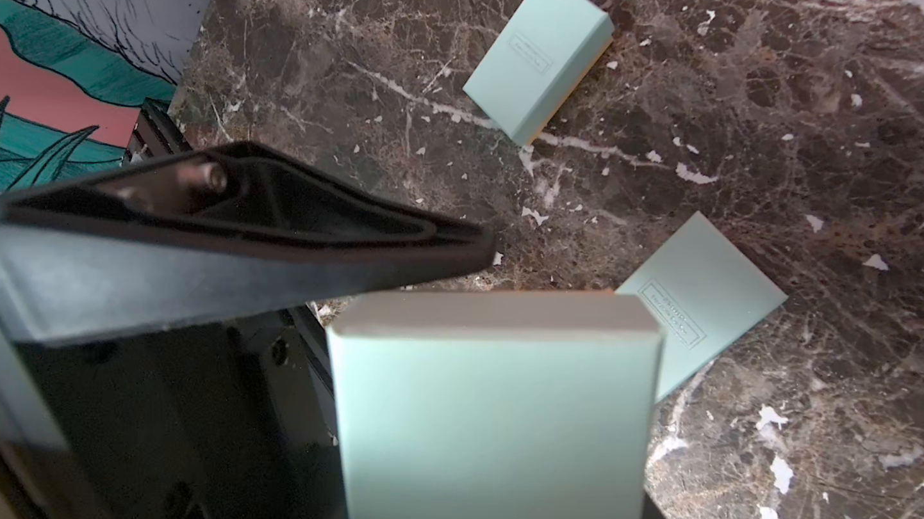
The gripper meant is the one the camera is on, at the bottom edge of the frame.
<question>Can you tell how far the mint-green lift-off lid at 546,50 is from the camera?
A: 16.7 cm
B: 24.9 cm</question>
<answer>B</answer>
<question>What lateral offset do the fingertips have to make up to be aligned with the mint-green lift-off lid at 546,50?
A: 3.2 cm to the left
B: 3.2 cm to the right</question>
<answer>B</answer>
<question>Looking at this wrist-camera photo, should the end effector go up or down to be pointed right at the mint-green lift-off lid at 546,50?
A: down
B: up</question>
<answer>B</answer>
<question>Teleop check: in the wrist view, should I jog up or down to line up with the box at 495,391, and how far?
A: 4.0 cm up
B: 4.0 cm down</question>
<answer>A</answer>
